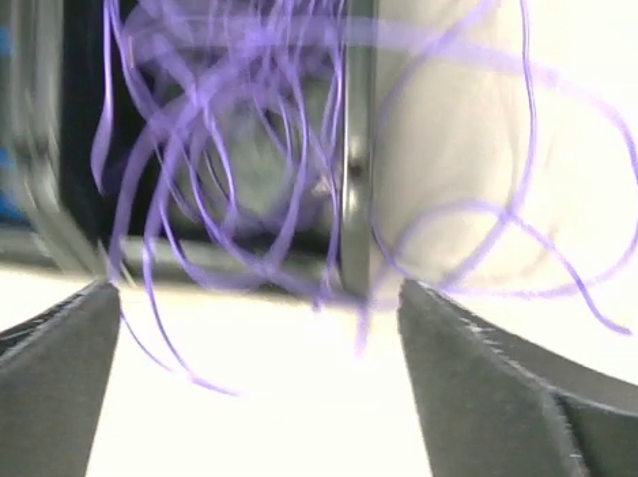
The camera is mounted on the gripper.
Tell me how much farther the gripper must advance to line up with the purple coil. Use millimeters. Format: JSON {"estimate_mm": 154}
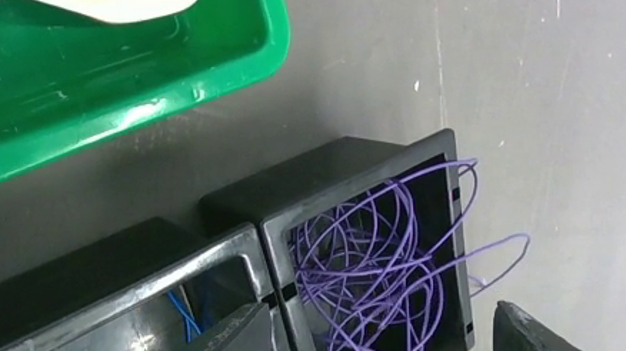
Tell me how much farther the gripper must advance to line up with the tray at column 19, row 80. Use millimeters. Format: JSON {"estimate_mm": 105}
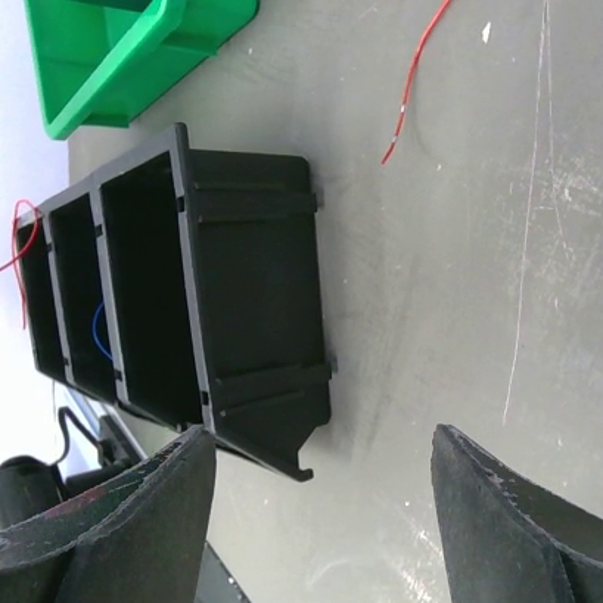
Tell me how much farther the gripper must advance to line up with the green bin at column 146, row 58. Use millimeters. Format: JSON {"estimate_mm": 273}
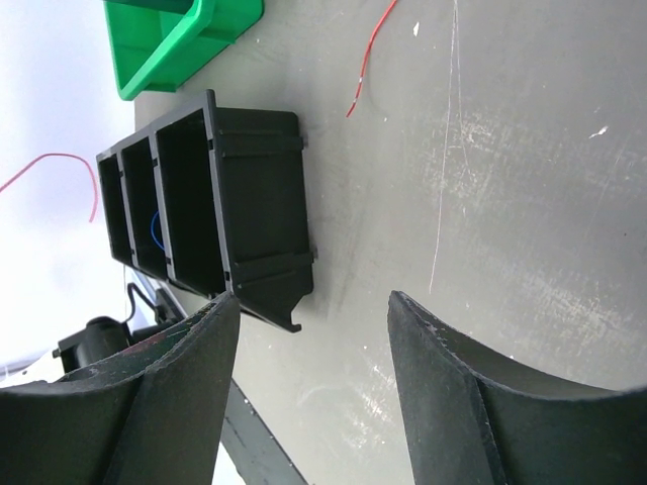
Tell me how much farther the gripper must advance to line up with the green bin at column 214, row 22. Use millimeters. Format: JSON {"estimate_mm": 257}
